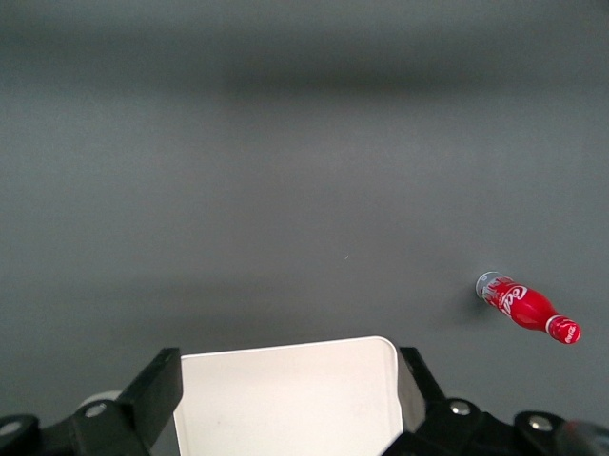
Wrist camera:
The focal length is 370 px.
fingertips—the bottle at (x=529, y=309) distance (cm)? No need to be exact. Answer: 43 centimetres.
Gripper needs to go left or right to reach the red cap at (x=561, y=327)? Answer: Right.
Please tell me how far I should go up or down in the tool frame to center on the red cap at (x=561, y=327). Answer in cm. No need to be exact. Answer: 9 centimetres down.
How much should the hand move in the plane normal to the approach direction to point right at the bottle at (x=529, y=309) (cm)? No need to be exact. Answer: 29 centimetres right / 9 centimetres down.
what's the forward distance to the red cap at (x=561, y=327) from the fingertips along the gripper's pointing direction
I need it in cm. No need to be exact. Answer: 26 centimetres.
